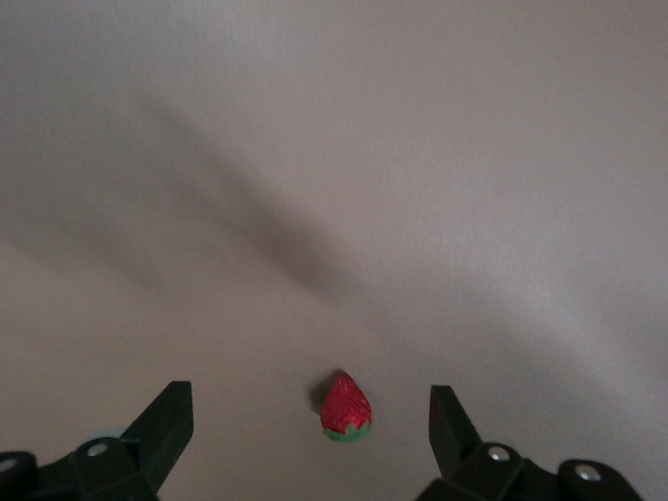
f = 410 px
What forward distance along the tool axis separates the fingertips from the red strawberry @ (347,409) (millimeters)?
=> around 64 millimeters
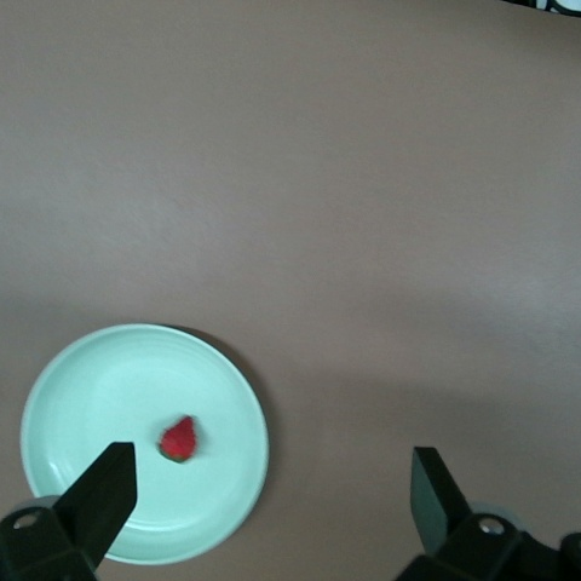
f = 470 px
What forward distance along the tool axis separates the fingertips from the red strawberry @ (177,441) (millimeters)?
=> around 206 millimeters
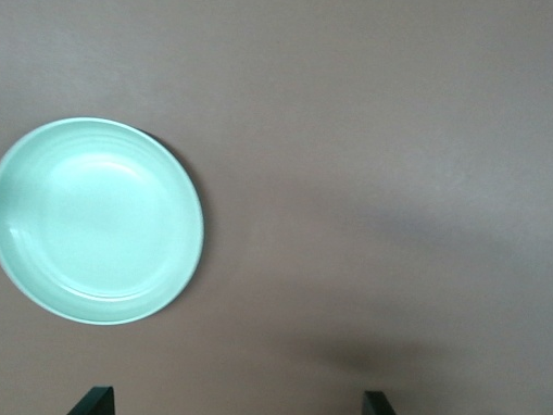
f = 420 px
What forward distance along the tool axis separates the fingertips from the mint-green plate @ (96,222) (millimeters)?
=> around 259 millimeters
